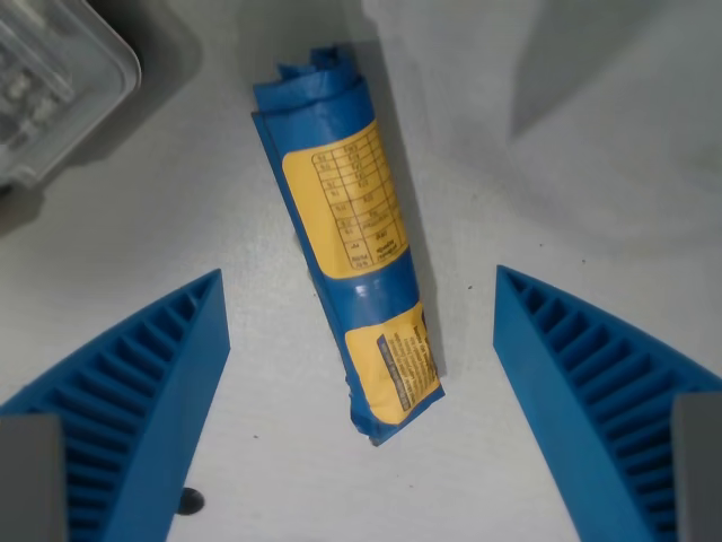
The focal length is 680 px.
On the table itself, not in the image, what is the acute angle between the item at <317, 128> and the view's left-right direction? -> about 75 deg
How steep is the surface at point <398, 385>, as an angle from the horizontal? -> about 9 deg
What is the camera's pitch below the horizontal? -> about 63 deg
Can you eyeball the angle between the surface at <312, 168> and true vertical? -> about 73 deg
